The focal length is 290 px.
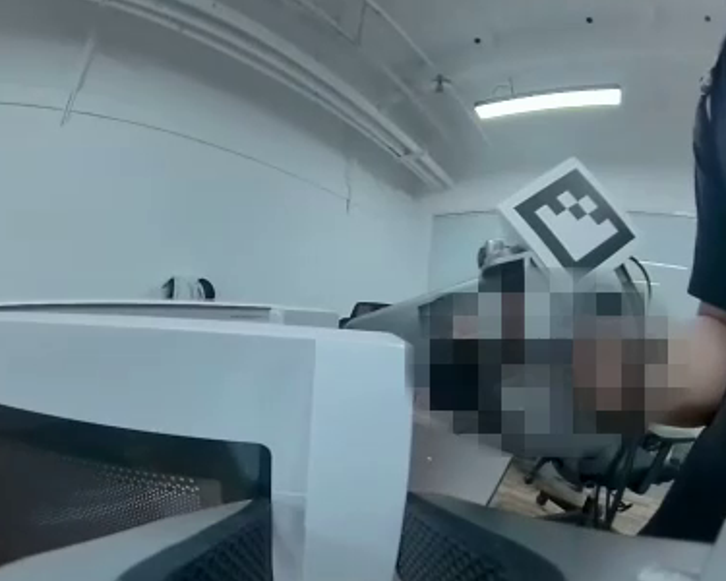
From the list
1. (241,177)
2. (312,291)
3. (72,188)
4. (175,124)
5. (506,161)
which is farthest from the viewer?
(506,161)

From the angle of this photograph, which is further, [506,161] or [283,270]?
[506,161]

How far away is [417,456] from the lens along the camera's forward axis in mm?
483

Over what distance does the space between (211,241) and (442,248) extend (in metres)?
2.890

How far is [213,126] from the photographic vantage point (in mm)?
1961

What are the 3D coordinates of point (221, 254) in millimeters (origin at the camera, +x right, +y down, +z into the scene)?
(-1009, -292, 2001)

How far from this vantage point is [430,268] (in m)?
4.001

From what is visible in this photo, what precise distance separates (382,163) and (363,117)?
1050mm

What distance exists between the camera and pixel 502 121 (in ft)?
11.376

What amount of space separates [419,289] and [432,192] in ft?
4.400

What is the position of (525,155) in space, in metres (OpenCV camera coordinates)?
(1.948, -1.670, 3.361)

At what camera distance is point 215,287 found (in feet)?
6.406

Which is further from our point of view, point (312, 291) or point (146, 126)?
point (312, 291)

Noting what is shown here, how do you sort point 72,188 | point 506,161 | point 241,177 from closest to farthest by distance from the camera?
point 72,188, point 241,177, point 506,161

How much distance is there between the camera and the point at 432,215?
4.067m

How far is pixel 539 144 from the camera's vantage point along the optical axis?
128.79 inches

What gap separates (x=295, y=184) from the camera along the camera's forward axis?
2.553 meters

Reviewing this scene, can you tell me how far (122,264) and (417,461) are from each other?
1912 millimetres

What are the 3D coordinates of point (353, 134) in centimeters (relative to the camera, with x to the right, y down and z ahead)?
(-7.4, -173.0, 319.5)

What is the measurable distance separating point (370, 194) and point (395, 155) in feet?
1.653

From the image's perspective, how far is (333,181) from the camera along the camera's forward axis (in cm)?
293.3

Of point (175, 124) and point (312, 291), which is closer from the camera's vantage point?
point (175, 124)

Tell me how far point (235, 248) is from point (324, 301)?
1.014 m
